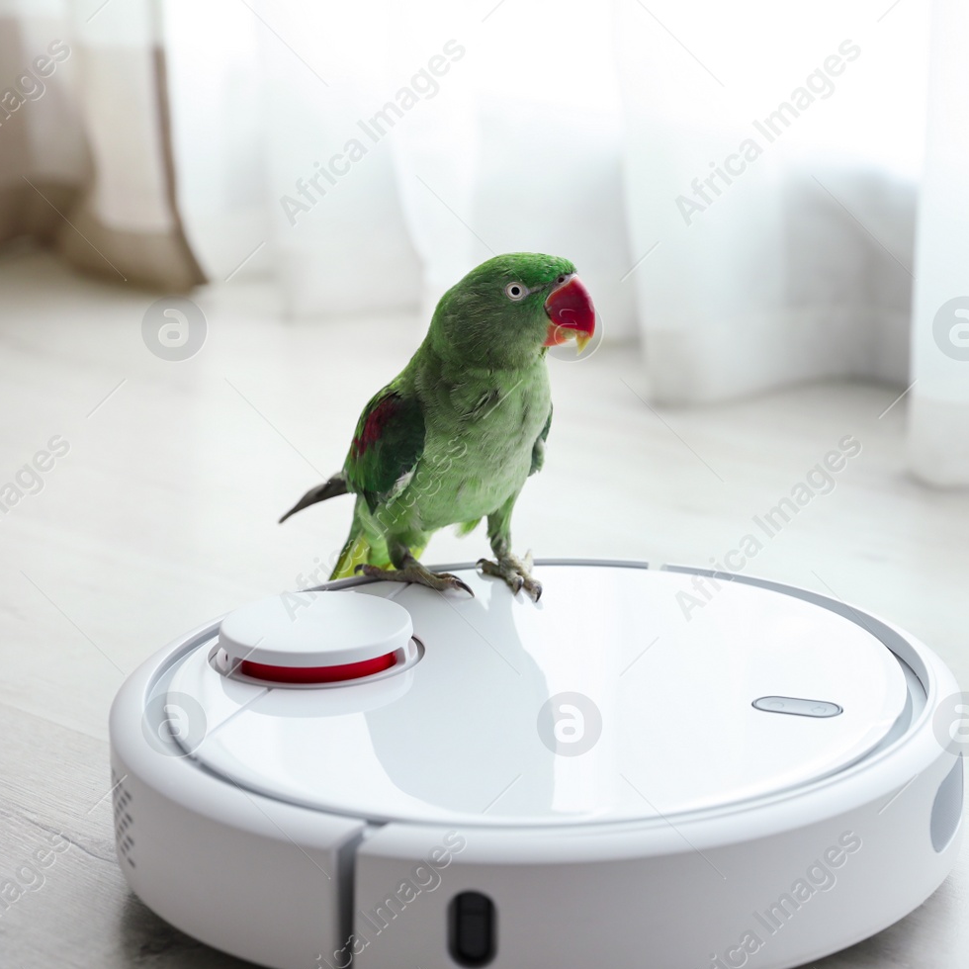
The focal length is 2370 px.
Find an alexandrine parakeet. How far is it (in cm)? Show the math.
Position in the image: (460, 424)
Opposite edges: (378, 576), (549, 256)
Size in pixels = √((549 - 378)² + (576 - 256)²) = 363 px
Actual size ≈ 16.4 cm
Distance = focal length × actual size / size in pixels = 2370 × 16.4 / 363 = 107.1 cm
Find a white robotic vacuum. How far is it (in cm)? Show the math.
Position in the image: (535, 782)
Opposite edges: (117, 788), (958, 775)
Size in pixels = √((958 - 117)² + (788 - 775)²) = 841 px
Actual size ≈ 34.3 cm
Distance = focal length × actual size / size in pixels = 2370 × 34.3 / 841 = 96.7 cm
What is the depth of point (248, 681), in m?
1.017
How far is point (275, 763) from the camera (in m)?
0.957
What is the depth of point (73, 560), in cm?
141.5
